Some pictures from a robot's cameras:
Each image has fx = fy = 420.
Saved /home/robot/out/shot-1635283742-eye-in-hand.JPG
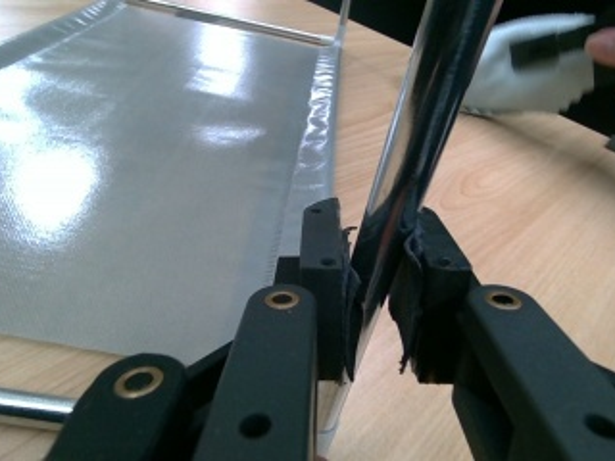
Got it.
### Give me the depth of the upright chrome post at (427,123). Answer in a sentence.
I'd say 3.0 inches.

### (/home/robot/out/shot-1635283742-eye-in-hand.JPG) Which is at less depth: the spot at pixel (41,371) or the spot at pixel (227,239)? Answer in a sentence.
The closer one is the spot at pixel (41,371).

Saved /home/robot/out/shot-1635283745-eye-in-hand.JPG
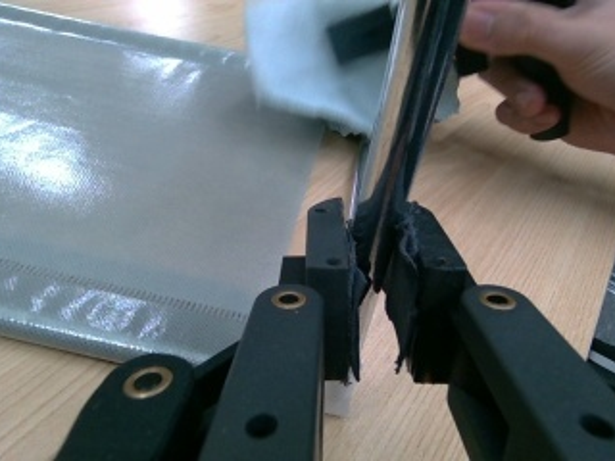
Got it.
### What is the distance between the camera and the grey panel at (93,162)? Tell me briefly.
8.6 inches.

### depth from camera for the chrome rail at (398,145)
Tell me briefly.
Approximately 3.3 inches.

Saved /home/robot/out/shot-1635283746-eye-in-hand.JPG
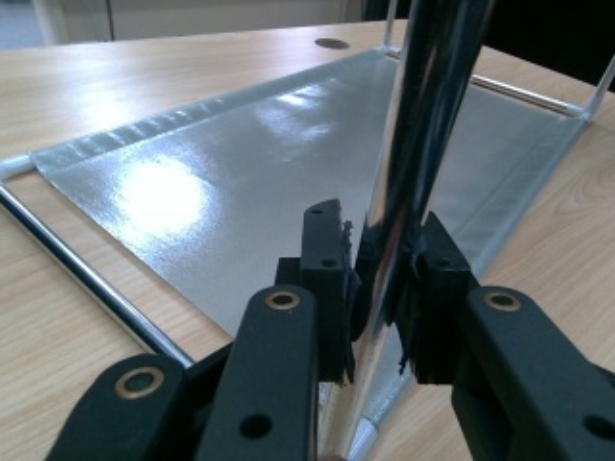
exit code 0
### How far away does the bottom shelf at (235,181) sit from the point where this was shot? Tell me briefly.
11.2 inches from the camera.

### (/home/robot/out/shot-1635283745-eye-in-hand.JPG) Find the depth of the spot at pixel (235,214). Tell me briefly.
8.0 inches or so.

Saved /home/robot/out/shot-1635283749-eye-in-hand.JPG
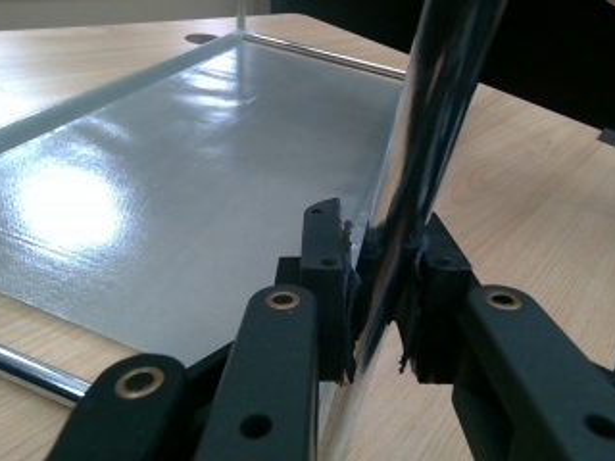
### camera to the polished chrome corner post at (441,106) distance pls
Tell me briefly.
Looks like 2.8 inches.

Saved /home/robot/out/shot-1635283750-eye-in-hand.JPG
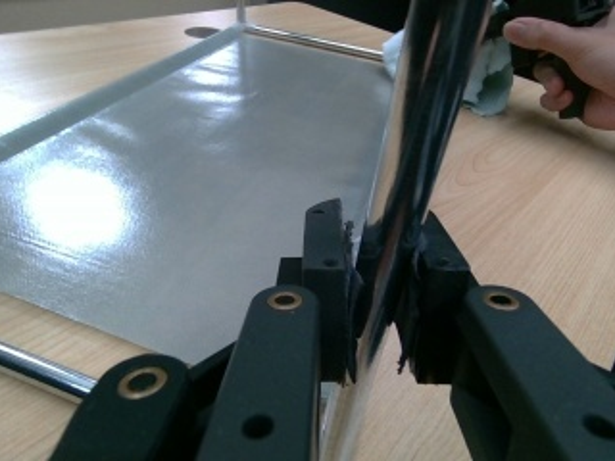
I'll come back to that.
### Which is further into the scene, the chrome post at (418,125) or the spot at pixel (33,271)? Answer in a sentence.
I think the spot at pixel (33,271).

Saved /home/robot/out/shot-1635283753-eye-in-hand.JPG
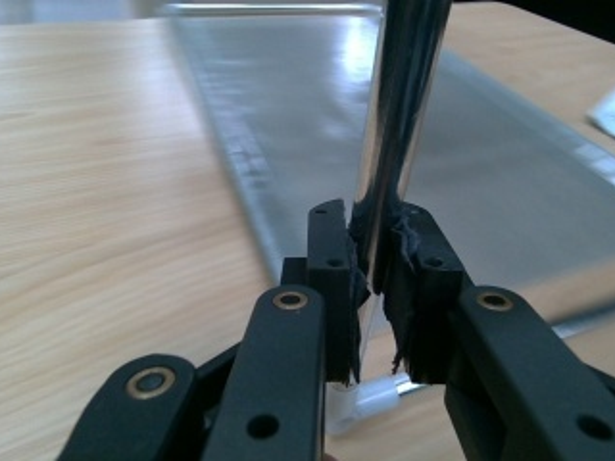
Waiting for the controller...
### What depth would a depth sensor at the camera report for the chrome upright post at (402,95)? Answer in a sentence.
I'd estimate 2.9 inches.

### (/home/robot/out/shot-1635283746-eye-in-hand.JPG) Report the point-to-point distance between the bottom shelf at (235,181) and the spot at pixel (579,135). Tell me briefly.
Roughly 13.7 inches.

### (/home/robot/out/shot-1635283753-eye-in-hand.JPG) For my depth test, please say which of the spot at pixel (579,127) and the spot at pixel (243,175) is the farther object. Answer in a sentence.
The spot at pixel (579,127), it's more distant.

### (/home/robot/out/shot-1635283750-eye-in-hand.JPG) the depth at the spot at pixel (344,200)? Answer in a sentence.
The spot at pixel (344,200) sits about 10.7 inches away.

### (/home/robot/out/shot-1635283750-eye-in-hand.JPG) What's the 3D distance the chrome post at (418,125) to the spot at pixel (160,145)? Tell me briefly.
About 10.5 inches apart.

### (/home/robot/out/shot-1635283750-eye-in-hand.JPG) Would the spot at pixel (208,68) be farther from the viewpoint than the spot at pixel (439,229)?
yes

